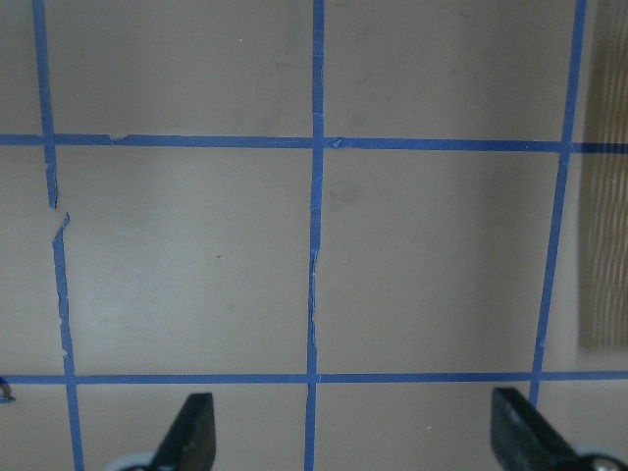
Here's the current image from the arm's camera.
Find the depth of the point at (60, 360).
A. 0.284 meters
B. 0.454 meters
B

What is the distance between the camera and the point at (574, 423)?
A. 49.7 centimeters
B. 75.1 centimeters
A

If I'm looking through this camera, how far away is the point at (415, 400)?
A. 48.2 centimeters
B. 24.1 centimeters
A

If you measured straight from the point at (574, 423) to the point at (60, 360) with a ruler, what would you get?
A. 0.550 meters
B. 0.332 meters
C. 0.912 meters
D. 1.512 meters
A

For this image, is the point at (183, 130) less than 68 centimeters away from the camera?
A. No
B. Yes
B

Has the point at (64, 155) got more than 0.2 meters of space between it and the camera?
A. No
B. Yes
B

